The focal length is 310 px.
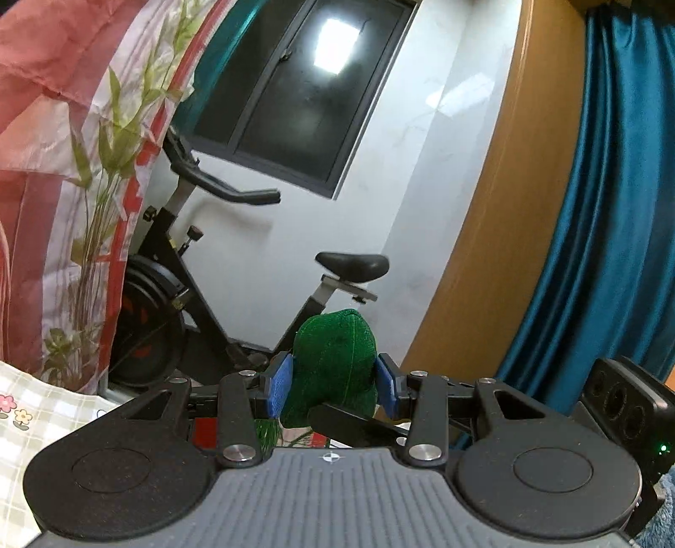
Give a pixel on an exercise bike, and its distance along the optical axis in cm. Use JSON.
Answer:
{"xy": [185, 296], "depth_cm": 97.0}

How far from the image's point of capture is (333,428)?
0.131 meters

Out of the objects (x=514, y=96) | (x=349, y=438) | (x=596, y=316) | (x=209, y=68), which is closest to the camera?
(x=349, y=438)

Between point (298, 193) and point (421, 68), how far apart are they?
2.842ft

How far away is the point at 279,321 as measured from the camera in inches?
52.67

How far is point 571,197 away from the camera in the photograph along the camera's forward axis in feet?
2.411

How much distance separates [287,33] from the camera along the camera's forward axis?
118.4 cm

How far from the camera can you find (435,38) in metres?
1.162

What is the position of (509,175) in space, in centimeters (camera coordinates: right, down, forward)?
(48.2, -30.4, 73.0)

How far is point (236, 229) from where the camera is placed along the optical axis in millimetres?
1232

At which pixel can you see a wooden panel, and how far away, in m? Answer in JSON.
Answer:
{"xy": [498, 210], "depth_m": 0.746}

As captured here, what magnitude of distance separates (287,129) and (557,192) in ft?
3.705

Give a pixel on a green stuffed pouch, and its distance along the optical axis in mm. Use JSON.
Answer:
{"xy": [334, 358], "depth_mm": 136}

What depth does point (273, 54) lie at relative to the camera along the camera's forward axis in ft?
3.965

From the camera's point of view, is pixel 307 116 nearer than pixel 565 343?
No

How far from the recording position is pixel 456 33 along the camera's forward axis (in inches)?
45.86

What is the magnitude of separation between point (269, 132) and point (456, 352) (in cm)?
118.4

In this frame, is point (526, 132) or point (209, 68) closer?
point (526, 132)

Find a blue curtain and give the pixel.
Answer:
(612,210)

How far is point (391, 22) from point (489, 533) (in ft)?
6.313

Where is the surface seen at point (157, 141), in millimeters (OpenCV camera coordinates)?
(-490, -405, 714)

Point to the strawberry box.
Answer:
(204, 434)
